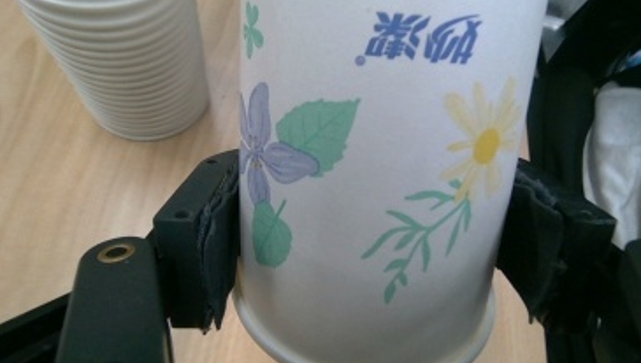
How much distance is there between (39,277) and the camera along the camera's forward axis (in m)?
0.19

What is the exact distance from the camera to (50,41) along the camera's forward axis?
162 mm

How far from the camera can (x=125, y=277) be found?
0.06m

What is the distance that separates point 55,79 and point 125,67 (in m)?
0.10

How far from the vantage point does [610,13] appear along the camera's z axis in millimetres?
386

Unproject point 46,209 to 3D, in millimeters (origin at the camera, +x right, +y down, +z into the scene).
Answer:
(-148, 15, 206)

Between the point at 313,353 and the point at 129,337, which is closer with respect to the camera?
the point at 129,337

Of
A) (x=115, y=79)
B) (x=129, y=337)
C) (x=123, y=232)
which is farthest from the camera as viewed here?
(x=123, y=232)

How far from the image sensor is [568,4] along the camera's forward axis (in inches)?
50.00

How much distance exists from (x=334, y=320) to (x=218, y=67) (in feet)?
0.74

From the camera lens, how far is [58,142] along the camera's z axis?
22.1cm

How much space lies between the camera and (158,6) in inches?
5.99

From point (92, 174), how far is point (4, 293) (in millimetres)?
70

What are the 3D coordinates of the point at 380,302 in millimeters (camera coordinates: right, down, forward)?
(11, 22, 69)

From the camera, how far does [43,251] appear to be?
198 millimetres

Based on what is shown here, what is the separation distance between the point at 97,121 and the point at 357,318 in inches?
8.64

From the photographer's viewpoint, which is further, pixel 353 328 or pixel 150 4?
pixel 150 4

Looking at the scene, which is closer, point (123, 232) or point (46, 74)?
point (123, 232)

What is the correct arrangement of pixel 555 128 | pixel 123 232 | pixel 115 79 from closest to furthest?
pixel 115 79, pixel 123 232, pixel 555 128

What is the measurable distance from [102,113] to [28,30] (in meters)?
0.10

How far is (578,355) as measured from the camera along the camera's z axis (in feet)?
0.78

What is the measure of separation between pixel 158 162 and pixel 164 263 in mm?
173

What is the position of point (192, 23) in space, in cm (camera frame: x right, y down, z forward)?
(-6.2, -7.6, 18.2)
